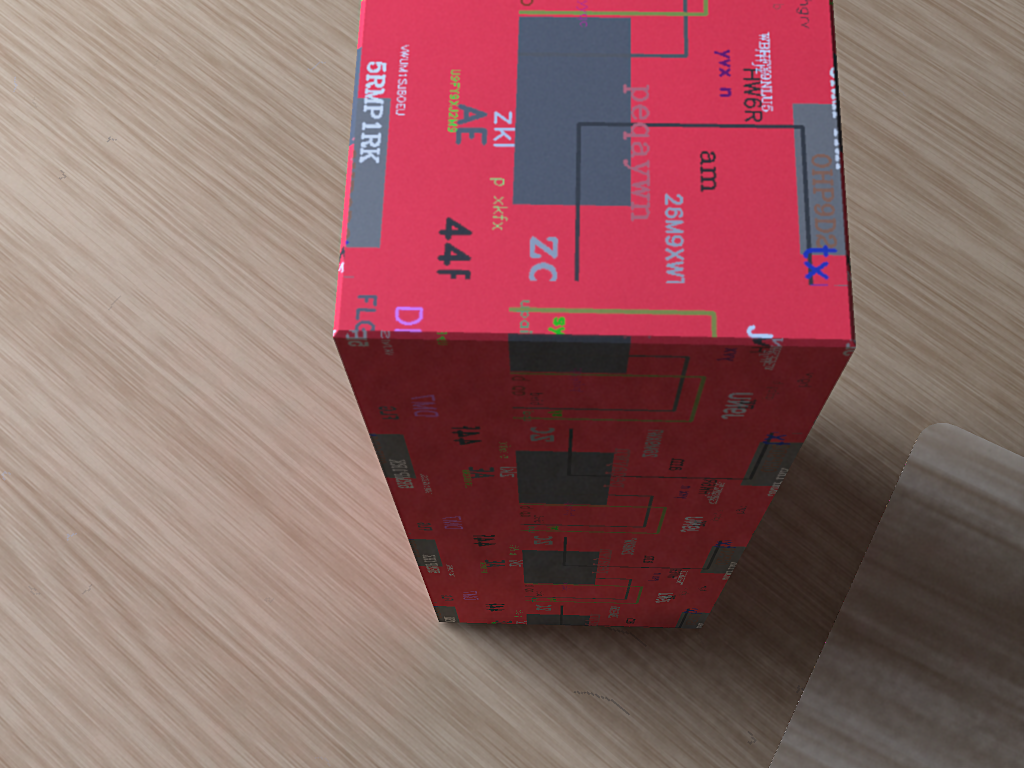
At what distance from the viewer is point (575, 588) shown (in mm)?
322

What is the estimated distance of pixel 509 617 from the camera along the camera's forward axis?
1.171ft

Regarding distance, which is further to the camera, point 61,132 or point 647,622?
point 61,132

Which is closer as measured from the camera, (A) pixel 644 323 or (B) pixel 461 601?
(A) pixel 644 323

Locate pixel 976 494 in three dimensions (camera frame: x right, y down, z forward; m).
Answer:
(0.129, 0.031, 0.375)

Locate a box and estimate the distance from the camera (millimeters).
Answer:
(591,290), 184 millimeters

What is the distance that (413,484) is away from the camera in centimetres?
24.7

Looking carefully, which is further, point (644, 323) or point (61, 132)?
point (61, 132)

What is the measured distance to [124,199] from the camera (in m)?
0.416

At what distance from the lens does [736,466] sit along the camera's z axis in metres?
0.231

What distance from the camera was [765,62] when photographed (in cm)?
19.7

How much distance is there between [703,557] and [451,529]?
0.184 feet

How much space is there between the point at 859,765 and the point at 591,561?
0.107m

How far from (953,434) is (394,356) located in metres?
0.239

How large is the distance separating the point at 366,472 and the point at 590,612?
0.256 ft

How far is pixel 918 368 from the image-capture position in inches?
15.34

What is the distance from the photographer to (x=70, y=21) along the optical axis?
0.440 metres

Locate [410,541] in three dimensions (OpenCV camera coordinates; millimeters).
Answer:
(-21, 33, 285)
